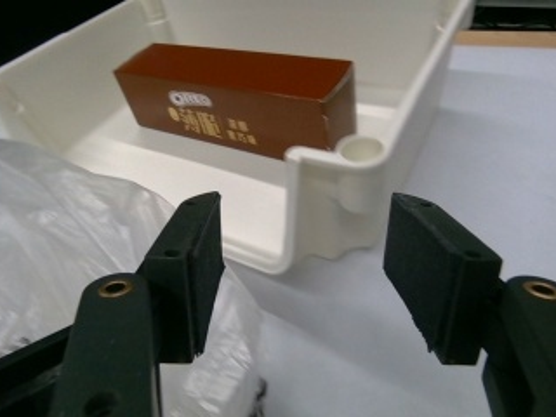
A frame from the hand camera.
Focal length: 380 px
Between point 508,39 and point 445,322, which is further from where the shot was taken? -> point 508,39
Pick the nearer of point 457,18 and point 403,136. -> point 403,136
What is the distance between the camera and point 325,183, in meters? Number only. -> 0.150
